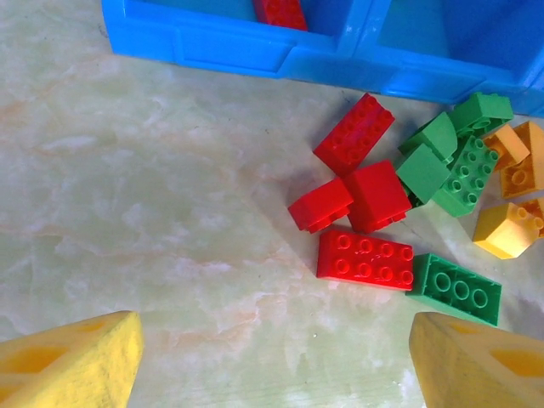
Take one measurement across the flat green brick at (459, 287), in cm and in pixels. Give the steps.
Actual span ≈ 6.8 cm
Endpoints: (414, 272), (499, 302)
Span in pixels = √((499 − 414)² + (302 − 272)²) = 90 px
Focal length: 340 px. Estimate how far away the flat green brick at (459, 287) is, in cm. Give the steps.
Depth = focal length × actual span ÷ span in pixels = 340 × 6.8 ÷ 90 = 25.7 cm
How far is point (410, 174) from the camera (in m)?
0.238
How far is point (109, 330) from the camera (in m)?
0.077
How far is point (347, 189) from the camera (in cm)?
22.1
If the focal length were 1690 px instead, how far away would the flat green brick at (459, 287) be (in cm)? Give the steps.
Depth = focal length × actual span ÷ span in pixels = 1690 × 6.8 ÷ 90 = 127.7 cm
